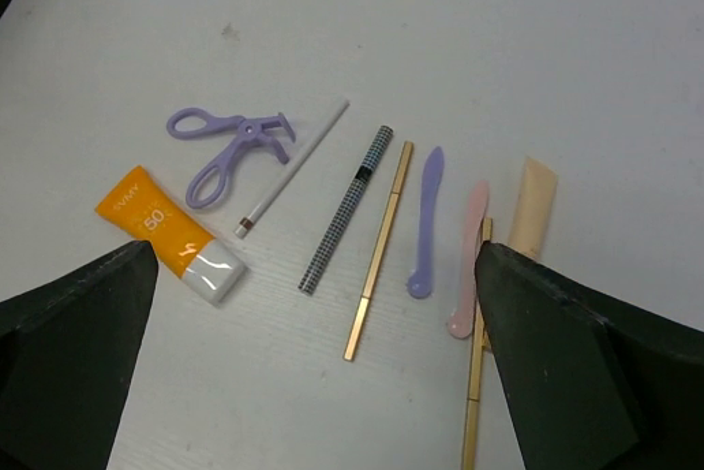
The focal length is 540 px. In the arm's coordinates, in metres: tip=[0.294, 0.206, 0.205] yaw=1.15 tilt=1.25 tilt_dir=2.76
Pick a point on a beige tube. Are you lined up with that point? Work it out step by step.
Beige tube: pixel (539, 181)
Going straight down, the gripper lands at: (357, 333)
Error right in the picture ≈ 0.124 m
Error up in the picture ≈ 0.094 m
Picture right, in the arm's axes = (cos(yaw), sin(yaw)) = (cos(1.15), sin(1.15)) = (0.408, 0.913)
Picture up, in the arm's axes = (-sin(yaw), cos(yaw)) = (-0.913, 0.408)
Move = error right × picture right + error up × picture up = 0.124 × (0.408, 0.913) + 0.094 × (-0.913, 0.408) = (-0.035, 0.152) m
Target = tip + move = (0.294, 0.206) + (-0.035, 0.152) = (0.259, 0.358) m
Distance to move = √((-0.035)² + 0.152²) = 0.156 m
Lined up (within 0.02 m)? 0.156 ≥ 0.02, so no
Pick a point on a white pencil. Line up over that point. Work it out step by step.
White pencil: pixel (248, 222)
Going straight down, the gripper lands at: (357, 333)
Error right in the picture ≈ -0.072 m
Error up in the picture ≈ 0.075 m
Picture right, in the arm's axes = (cos(yaw), sin(yaw)) = (cos(1.15), sin(1.15)) = (0.408, 0.913)
Picture up, in the arm's axes = (-sin(yaw), cos(yaw)) = (-0.913, 0.408)
Move = error right × picture right + error up × picture up = -0.072 × (0.408, 0.913) + 0.075 × (-0.913, 0.408) = (-0.098, -0.035) m
Target = tip + move = (0.294, 0.206) + (-0.098, -0.035) = (0.196, 0.171) m
Distance to move = √((-0.098)² + (-0.035)²) = 0.104 m
Lined up already (within 0.02 m)? 0.104 ≥ 0.02, so no
